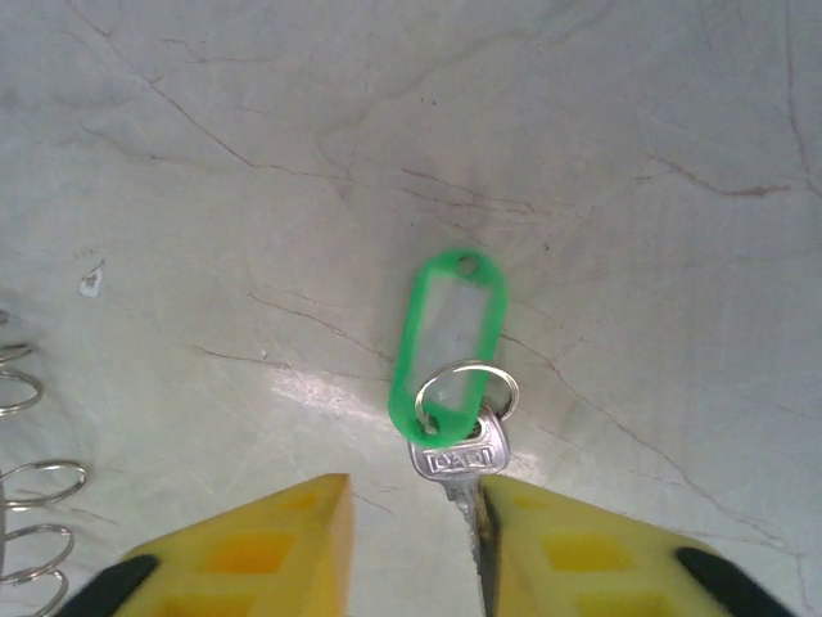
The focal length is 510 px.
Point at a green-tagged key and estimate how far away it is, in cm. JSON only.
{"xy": [457, 302], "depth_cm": 12.0}
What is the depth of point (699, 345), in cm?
11.5
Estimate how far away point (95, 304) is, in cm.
13.3
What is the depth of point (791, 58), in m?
0.100
